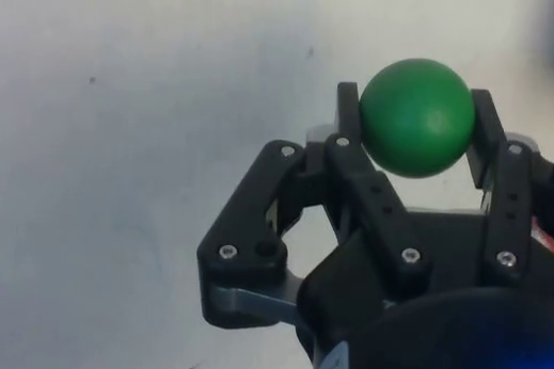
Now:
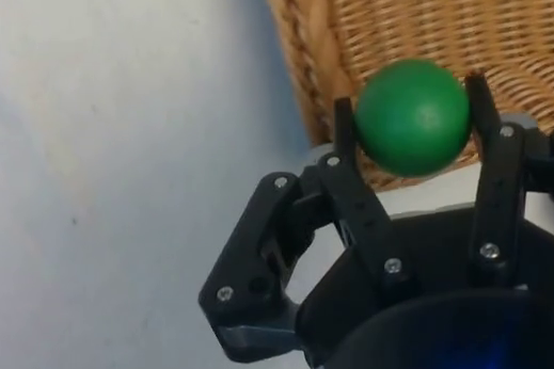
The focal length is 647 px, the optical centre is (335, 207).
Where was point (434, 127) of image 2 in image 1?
moved
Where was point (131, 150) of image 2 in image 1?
[397, 8]
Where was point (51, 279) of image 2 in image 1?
[251, 119]
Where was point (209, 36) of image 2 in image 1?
out of view
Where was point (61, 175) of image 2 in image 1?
[318, 10]
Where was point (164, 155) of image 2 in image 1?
[424, 24]
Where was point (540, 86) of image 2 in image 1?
out of view
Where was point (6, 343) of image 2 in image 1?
[173, 173]
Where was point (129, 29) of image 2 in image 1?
out of view
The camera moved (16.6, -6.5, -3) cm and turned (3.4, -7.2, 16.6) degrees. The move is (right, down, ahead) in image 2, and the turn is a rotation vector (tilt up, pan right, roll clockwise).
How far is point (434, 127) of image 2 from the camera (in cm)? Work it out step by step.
Same point in image 1: it moved, so can't triangulate
Depth by eye ≈ 20.1 cm
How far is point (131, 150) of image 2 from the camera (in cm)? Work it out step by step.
Same point in image 1: (397, 8)
Lens distortion: small
Corrected for the turn = (397, 8) rotated by (-3.4, 7.2, -16.6) degrees = (423, 25)
Parallax in x = 423 − 131 = 292 px
Pixels from centre = 423 − 335 = 88 px
Depth = (focal length × move right − pixels from centre × move ahead) / parallax = (647 × 16.6 − 88 × (-3)) / 292 = (10740.2 − (-264)) / 292 = 11004.2 / 292 = 37.7 cm
